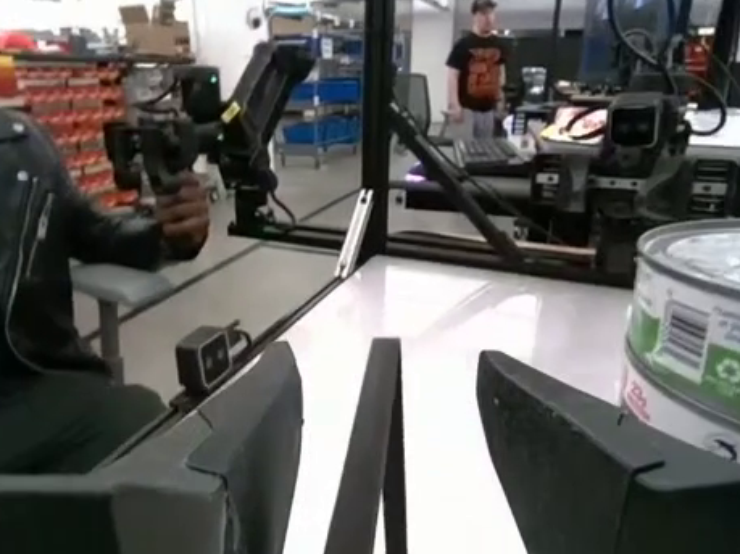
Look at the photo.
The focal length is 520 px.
Q1. Which of point [463, 522] and point [331, 387] is at the greater distance from the camera?
A1. Point [331, 387].

Q2. Please tell me the depth of point [105, 111] as seen from the camera. (Unit: mm)
A2. 3413 mm.

Q3. For this image, determine the depth of point [20, 36]. (Unit: mm)
A3. 3006 mm.

